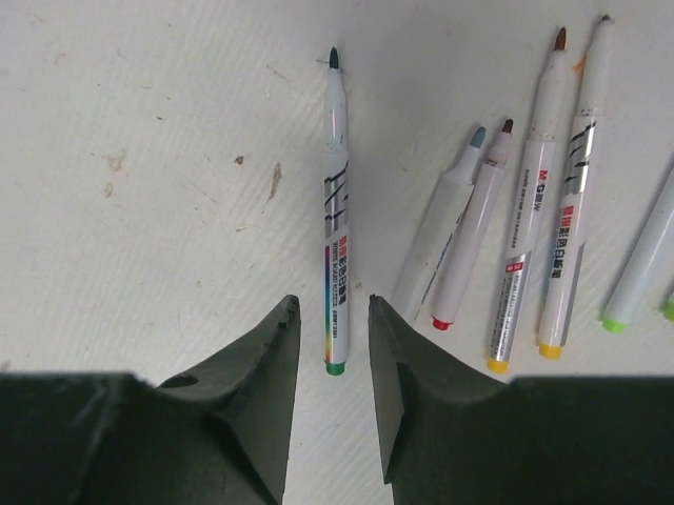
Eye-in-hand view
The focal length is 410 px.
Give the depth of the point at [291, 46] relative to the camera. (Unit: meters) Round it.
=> Roughly 0.15 m from the viewpoint.
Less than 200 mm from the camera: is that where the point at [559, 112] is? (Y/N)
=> Y
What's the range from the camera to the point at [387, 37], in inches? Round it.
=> I'd estimate 6 in.
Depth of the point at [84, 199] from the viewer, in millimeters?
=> The point at [84, 199] sits about 177 mm away.
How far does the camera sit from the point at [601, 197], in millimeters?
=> Somewhere near 156 mm.
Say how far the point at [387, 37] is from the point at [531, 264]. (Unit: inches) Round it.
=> It comes to 4 in.
